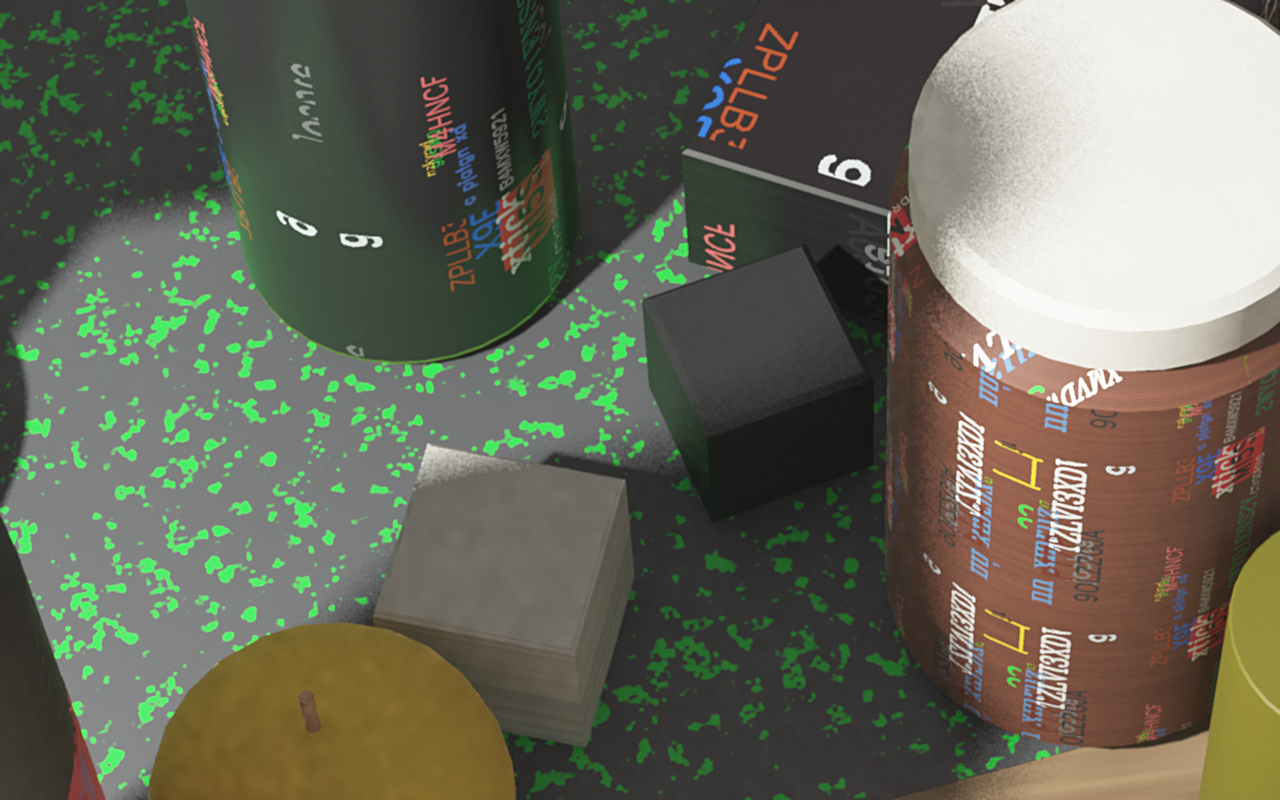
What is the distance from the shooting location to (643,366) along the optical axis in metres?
0.753

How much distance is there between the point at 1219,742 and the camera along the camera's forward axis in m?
0.659

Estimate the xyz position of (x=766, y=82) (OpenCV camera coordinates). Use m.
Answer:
(0.024, -0.060, 0.742)

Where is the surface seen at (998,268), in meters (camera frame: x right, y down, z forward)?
(0.054, -0.020, 0.596)

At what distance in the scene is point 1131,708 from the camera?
68.7 cm

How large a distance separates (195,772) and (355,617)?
0.080m

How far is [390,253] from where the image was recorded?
0.720m

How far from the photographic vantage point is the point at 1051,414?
610 mm

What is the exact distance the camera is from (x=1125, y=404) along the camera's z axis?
605mm

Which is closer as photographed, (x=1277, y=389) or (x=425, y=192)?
(x=1277, y=389)

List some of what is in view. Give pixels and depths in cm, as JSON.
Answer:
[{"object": "jar", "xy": [1085, 361], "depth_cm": 60.0}]

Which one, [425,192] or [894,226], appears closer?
[894,226]

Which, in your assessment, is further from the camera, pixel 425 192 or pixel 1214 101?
pixel 425 192

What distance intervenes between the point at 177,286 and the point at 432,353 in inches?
2.20

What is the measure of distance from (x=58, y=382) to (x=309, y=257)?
63mm

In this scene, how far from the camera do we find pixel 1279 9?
0.778 metres

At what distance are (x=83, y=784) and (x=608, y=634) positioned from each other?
0.577 ft

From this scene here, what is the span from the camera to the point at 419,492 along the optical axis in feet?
2.289
